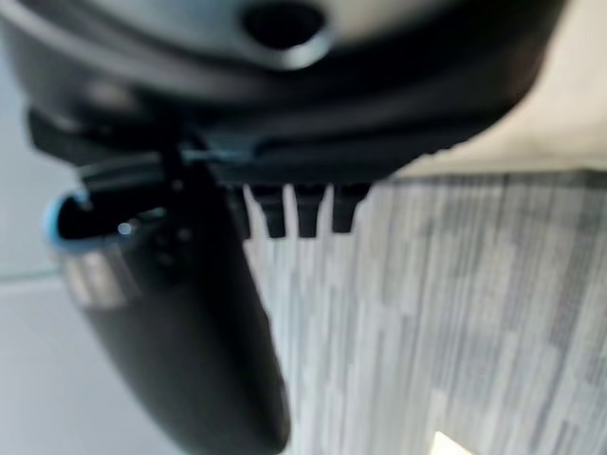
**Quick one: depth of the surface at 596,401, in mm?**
Estimated at 525 mm.

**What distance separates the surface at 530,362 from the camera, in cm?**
Roughly 61.4 cm from the viewpoint.

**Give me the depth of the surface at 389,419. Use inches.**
I'd estimate 39.6 in.

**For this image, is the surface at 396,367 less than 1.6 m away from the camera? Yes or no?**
yes

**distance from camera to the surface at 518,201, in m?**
The depth is 0.586 m.

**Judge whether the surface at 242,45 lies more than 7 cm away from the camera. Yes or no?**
no

